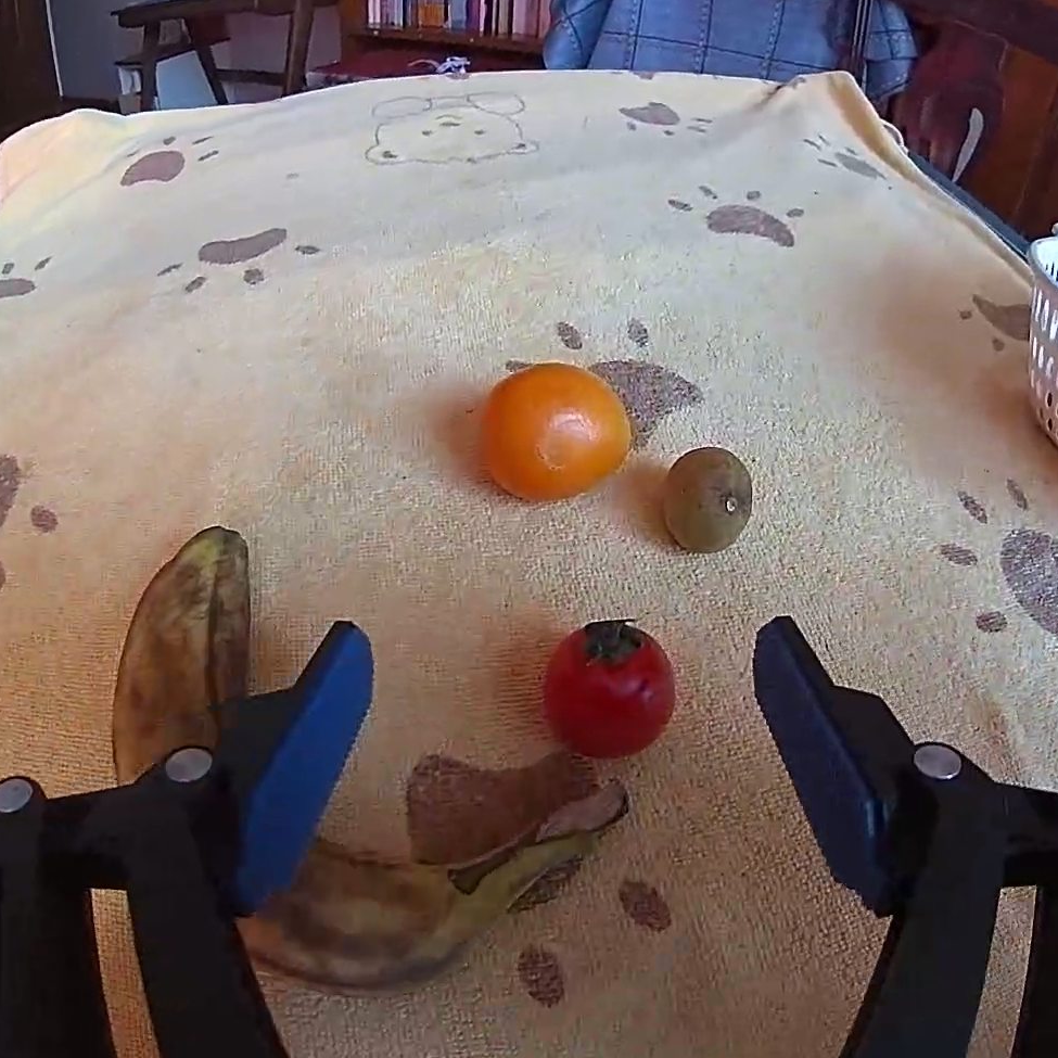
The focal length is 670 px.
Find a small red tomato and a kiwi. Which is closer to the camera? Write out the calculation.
Small red tomato: at (609, 695), depth ≈ 12.8 cm
Kiwi: at (706, 498), depth ≈ 17.1 cm
Depths: 12.8 < 17.1
Closer to the camera: small red tomato
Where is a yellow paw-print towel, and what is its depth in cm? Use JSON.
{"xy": [459, 259], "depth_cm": 26.6}
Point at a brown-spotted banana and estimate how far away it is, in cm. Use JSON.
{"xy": [183, 639], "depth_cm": 12.5}
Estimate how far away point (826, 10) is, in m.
0.842
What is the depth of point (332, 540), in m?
0.175
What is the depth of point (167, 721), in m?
0.110
